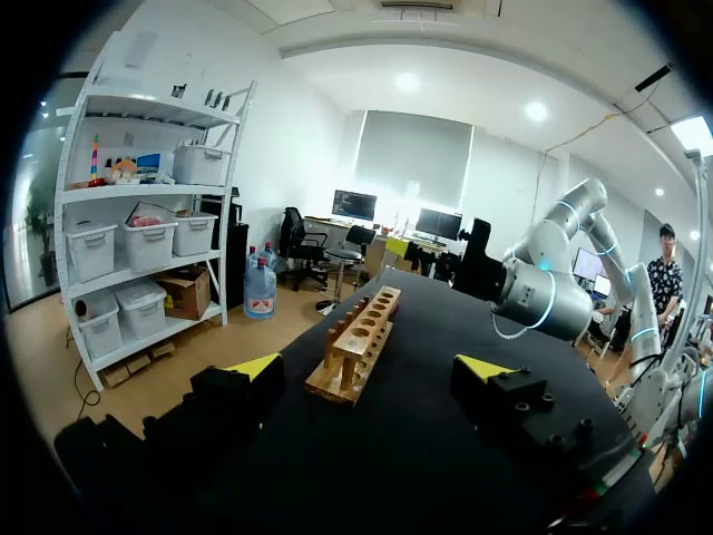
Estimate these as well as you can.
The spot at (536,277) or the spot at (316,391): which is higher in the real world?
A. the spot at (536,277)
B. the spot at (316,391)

A

